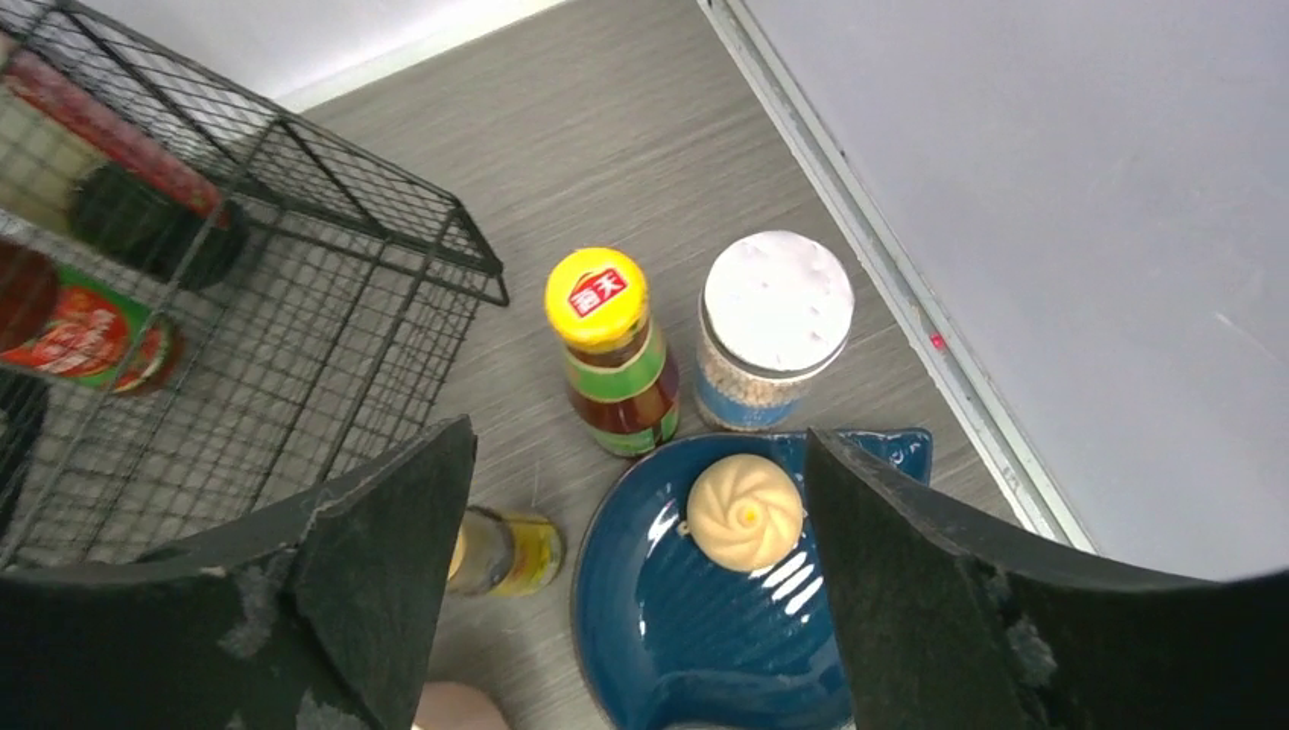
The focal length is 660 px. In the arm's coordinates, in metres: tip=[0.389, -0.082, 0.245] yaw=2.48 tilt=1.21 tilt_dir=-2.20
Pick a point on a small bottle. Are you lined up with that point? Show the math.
Small bottle: pixel (508, 554)
Going straight down, the gripper lands at: (675, 526)
Error right in the image ~ -0.064 m
Error up in the image ~ -0.020 m
Image right, in the arm's axes = (cos(yaw), sin(yaw)) = (cos(2.48), sin(2.48)) = (-0.789, 0.614)
Image up, in the arm's axes = (-sin(yaw), cos(yaw)) = (-0.614, -0.789)
Move = error right * image right + error up * image up = -0.064 * (-0.789, 0.614) + (-0.020) * (-0.614, -0.789) = (0.063, -0.024) m
Goal = tip + move = (0.389, -0.082) + (0.063, -0.024) = (0.452, -0.106) m
Length of the move = sqrt(0.063**2 + (-0.024)**2) = 0.067 m
Lined up (within 0.02 m)? 0.067 >= 0.02, so no
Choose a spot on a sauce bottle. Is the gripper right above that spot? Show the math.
Sauce bottle: pixel (69, 320)
Going straight down, the gripper lands at: (675, 526)
Error right in the image ~ -0.275 m
Error up in the image ~ 0.083 m
Image right, in the arm's axes = (cos(yaw), sin(yaw)) = (cos(2.48), sin(2.48)) = (-0.789, 0.614)
Image up, in the arm's axes = (-sin(yaw), cos(yaw)) = (-0.614, -0.789)
Move = error right * image right + error up * image up = -0.275 * (-0.789, 0.614) + 0.083 * (-0.614, -0.789) = (0.166, -0.234) m
Goal = tip + move = (0.389, -0.082) + (0.166, -0.234) = (0.555, -0.316) m
Length of the move = sqrt(0.166**2 + (-0.234)**2) = 0.287 m
Lined up (within 0.02 m)? 0.287 >= 0.02, so no
